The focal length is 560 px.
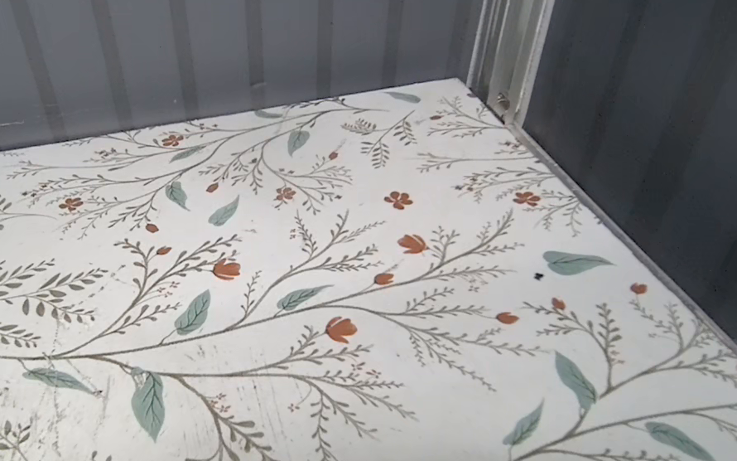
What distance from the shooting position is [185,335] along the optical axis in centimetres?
26.6

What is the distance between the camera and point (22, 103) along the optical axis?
1.330 feet

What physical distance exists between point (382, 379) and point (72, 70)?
0.332 metres

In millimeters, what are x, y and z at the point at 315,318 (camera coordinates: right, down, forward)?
(-29, 42, 283)

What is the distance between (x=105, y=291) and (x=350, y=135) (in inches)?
8.17

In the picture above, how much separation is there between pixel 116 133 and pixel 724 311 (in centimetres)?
40.5

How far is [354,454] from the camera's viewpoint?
0.229m

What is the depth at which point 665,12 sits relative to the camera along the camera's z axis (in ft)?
1.232

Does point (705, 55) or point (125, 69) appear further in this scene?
point (125, 69)

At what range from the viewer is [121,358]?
25.1 cm

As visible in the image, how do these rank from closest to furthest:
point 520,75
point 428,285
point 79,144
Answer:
point 428,285, point 79,144, point 520,75

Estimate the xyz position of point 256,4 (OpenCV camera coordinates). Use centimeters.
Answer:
(-8.9, -16.1, 43.0)

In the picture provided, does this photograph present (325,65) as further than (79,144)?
Yes

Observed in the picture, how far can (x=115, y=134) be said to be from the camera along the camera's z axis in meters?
0.410

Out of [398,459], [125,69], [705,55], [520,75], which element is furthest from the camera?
[520,75]

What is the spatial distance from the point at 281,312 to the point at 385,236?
81 mm

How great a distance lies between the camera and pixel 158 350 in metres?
0.258

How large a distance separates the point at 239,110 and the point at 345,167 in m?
0.117

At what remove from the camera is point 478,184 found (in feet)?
1.241

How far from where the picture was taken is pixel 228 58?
445 millimetres

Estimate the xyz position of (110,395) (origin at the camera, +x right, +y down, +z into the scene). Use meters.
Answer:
(-0.120, 0.072, 0.236)

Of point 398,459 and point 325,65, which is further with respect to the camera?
point 325,65

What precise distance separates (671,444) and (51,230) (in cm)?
33.3
